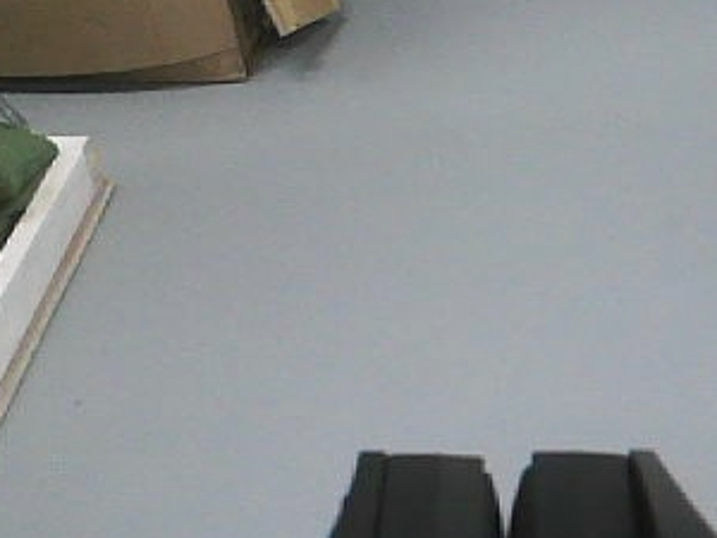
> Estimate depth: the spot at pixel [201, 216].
1.75 meters
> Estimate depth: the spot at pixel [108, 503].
1.34 meters
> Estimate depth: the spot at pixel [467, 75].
2.00 meters
